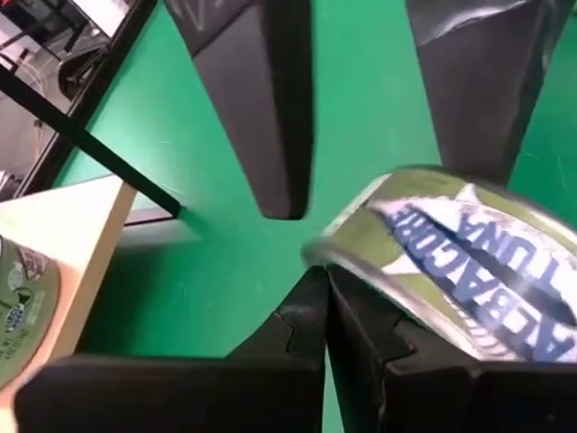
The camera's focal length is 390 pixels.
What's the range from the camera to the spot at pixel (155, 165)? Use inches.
Around 12.1 in
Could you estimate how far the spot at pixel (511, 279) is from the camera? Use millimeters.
Around 76 mm
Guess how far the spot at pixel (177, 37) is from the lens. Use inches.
Around 16.5 in
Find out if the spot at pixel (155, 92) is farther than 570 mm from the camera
Nope
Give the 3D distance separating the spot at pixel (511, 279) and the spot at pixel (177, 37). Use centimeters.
Around 43.2 cm
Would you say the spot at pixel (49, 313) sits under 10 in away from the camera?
Yep
